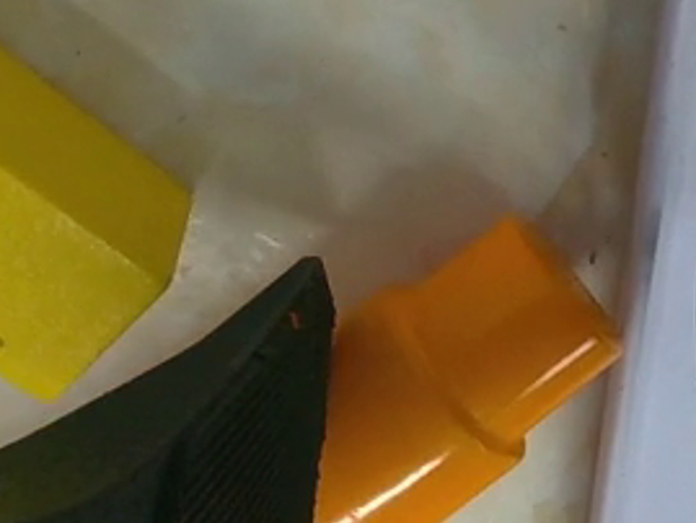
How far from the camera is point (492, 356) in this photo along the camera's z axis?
14.9cm

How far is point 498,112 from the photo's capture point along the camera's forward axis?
0.16m

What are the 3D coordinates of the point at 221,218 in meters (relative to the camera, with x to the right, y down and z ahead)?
(-0.018, -0.006, 0.166)

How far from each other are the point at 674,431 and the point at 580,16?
7.3cm

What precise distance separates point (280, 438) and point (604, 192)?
0.07 meters

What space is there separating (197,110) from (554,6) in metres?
0.05

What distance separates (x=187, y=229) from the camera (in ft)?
0.55

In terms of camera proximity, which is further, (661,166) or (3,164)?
(661,166)

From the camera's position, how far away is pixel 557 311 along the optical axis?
0.15 metres

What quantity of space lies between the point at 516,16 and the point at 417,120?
2.0cm

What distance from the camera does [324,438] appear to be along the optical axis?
150 mm

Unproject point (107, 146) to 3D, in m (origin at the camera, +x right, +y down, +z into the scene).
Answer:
(-0.031, -0.016, 0.155)

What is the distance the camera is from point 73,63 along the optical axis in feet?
0.51

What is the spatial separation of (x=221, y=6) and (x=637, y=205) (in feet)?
0.22

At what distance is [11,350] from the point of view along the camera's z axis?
148 mm

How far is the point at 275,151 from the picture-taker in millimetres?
161

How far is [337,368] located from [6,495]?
77mm

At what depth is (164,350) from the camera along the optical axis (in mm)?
177

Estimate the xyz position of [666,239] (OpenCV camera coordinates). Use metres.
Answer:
(0.048, -0.003, 0.164)
